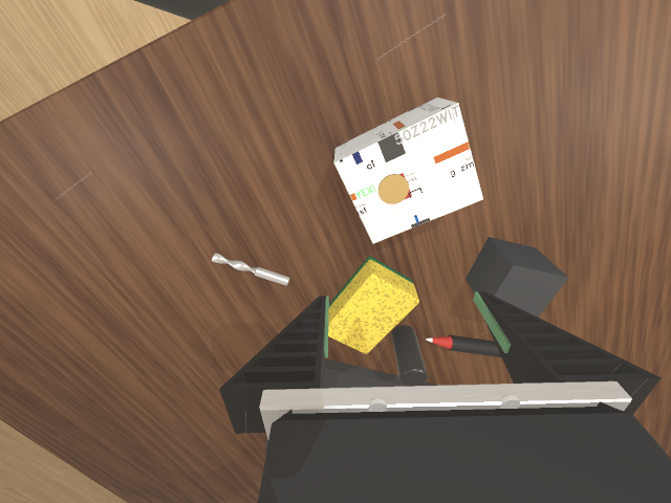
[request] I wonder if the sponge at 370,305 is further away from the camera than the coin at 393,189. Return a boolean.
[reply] True
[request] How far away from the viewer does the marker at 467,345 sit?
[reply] 36.1 cm.
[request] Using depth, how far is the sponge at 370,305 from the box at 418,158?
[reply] 15.1 cm.
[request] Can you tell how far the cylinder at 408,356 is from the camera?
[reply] 32.6 cm.
